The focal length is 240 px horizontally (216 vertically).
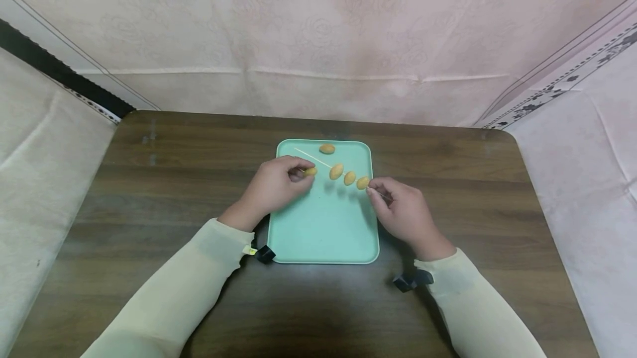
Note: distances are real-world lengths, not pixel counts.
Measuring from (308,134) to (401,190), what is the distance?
29.4cm

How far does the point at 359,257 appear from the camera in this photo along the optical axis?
0.462 metres

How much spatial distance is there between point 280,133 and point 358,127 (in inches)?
8.07

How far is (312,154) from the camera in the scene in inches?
21.55

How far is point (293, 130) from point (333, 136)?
102mm

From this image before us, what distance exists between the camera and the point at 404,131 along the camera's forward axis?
62.4 centimetres

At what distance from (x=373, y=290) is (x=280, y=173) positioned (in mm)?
301

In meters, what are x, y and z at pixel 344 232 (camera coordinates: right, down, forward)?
(0.051, 0.121, 0.485)

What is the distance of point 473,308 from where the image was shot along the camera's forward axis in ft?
1.171

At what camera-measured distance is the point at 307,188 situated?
0.443m

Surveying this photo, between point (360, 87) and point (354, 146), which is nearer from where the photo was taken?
point (360, 87)

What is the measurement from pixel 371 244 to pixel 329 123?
1.144ft

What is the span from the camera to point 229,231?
0.370m

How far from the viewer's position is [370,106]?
1.802 ft

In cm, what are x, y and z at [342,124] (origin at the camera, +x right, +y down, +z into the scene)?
(5.7, -16.1, 62.1)

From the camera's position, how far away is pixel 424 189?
0.541 metres

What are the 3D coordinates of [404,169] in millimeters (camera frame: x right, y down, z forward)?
(201, -26, 567)

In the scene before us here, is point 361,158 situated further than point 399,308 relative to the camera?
Yes

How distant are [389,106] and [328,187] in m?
0.255

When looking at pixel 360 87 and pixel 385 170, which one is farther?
pixel 385 170

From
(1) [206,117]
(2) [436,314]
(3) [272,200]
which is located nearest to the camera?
(3) [272,200]

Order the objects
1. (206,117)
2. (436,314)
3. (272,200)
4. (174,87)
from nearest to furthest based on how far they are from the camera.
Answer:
(272,200) < (436,314) < (174,87) < (206,117)

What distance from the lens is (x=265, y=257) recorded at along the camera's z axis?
1.285ft
